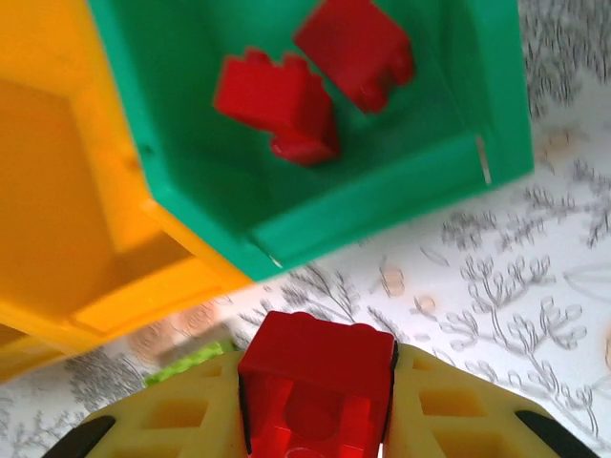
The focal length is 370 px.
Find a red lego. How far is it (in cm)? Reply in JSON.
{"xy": [355, 43], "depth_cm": 14.6}
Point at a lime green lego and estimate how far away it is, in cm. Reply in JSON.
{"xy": [206, 350], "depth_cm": 20.8}
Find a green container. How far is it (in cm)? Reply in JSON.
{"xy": [263, 209], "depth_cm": 18.3}
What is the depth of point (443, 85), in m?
0.165
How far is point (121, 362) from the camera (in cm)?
25.0
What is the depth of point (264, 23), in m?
0.197
